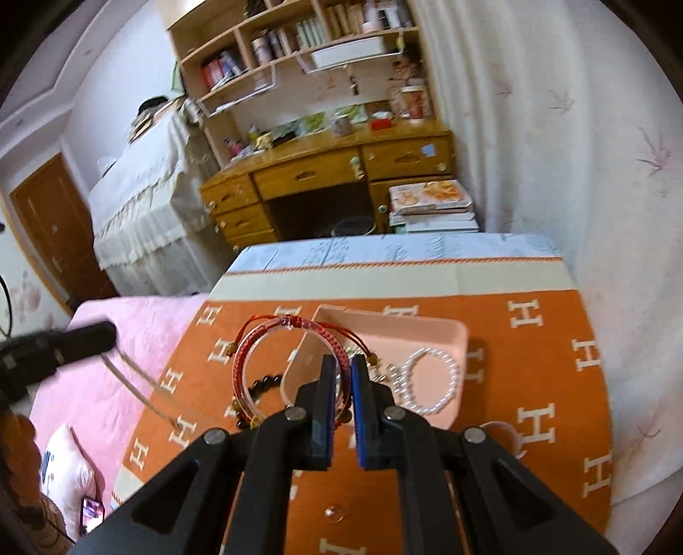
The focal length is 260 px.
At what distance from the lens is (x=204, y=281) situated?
1.472 metres

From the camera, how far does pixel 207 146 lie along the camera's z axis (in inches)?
46.87

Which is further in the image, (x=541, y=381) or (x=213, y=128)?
(x=213, y=128)

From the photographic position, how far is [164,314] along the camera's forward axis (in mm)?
746

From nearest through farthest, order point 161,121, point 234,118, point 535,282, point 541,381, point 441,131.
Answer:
1. point 541,381
2. point 535,282
3. point 441,131
4. point 161,121
5. point 234,118

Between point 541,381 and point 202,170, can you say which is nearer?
point 541,381

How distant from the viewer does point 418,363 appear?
0.286 metres

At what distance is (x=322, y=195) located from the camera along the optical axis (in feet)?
4.342

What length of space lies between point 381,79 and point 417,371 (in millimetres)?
1424

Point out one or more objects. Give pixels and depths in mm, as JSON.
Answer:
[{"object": "orange cloth", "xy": [533, 384], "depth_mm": 221}, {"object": "pink tray", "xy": [444, 337], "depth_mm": 279}]

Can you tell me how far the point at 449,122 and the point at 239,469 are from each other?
111.6cm

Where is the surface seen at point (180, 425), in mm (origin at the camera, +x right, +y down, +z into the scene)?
(-241, 195, 298)

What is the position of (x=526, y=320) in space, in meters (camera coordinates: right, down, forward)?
(0.238, 0.034, 0.276)

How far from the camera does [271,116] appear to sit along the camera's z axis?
126.7 cm

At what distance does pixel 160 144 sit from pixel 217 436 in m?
1.640

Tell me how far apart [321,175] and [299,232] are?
462 millimetres

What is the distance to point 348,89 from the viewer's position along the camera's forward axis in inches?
43.38

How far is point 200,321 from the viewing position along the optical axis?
0.452 metres
